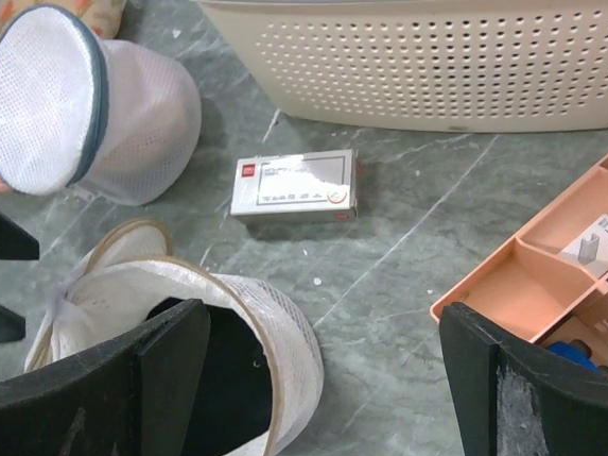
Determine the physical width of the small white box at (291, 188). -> 5.8 cm
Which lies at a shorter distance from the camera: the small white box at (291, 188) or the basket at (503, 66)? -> the basket
